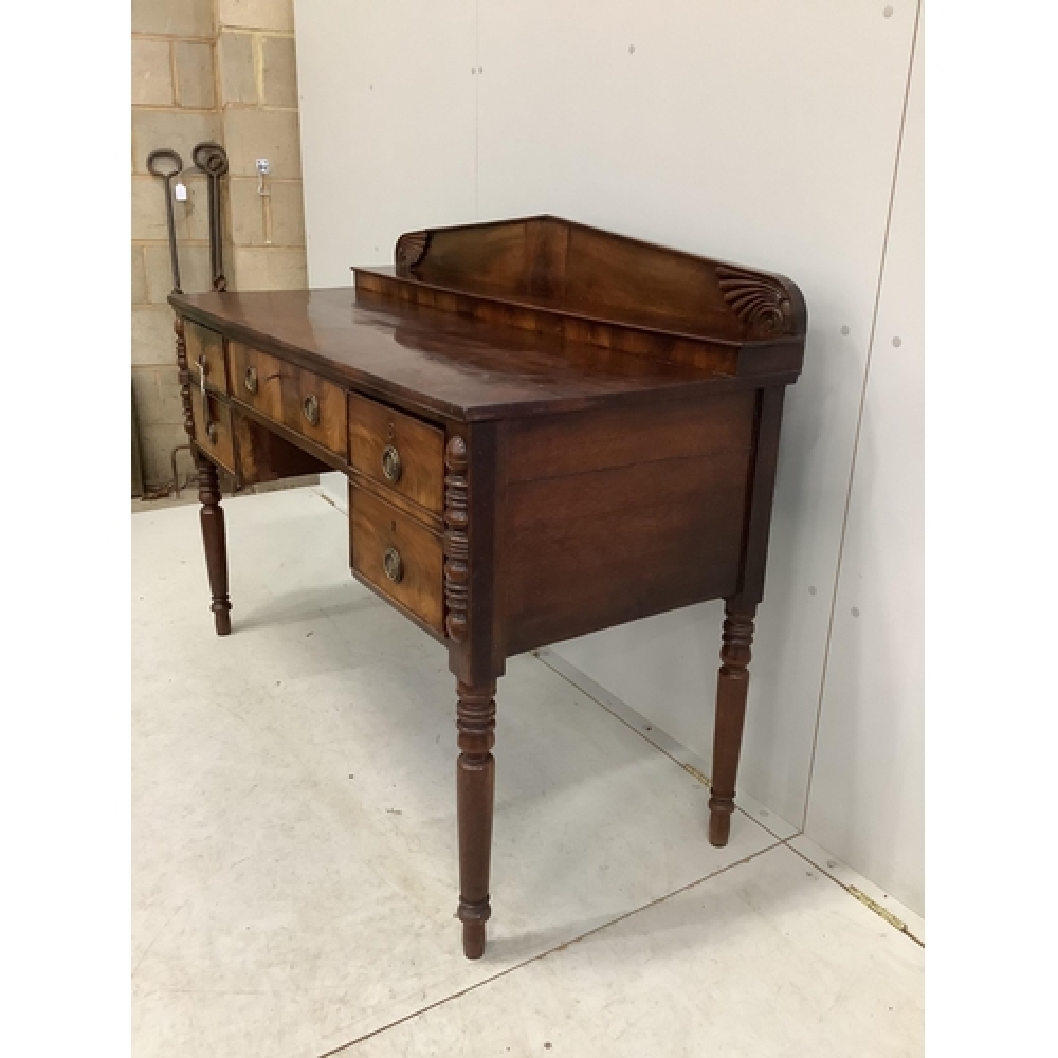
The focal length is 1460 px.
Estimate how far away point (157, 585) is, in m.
3.606
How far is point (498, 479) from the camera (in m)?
2.022
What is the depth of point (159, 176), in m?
4.200
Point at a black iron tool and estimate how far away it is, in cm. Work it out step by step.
Location: (214, 172)
Edges: (208, 140), (221, 288)
Span in pixels = sqrt((221 - 208)**2 + (288 - 140)**2) = 149 px
Physical span ~ 42.7 cm
Depth = focal length * physical span / span in pixels = 1460 * 42.7 / 149 = 418.4 cm
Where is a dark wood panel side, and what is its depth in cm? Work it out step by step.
Location: (631, 434)
Edges: (508, 453), (754, 415)
Span in pixels = sqrt((754 - 508)**2 + (453 - 415)**2) = 249 px
Physical span ~ 36.2 cm
Depth = focal length * physical span / span in pixels = 1460 * 36.2 / 249 = 212.3 cm
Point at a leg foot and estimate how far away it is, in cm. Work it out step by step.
Location: (475, 809)
Edges: (472, 957), (477, 686)
Span in pixels = sqrt((477 - 472)**2 + (957 - 686)**2) = 271 px
Physical span ~ 40.7 cm
Depth = focal length * physical span / span in pixels = 1460 * 40.7 / 271 = 219.3 cm
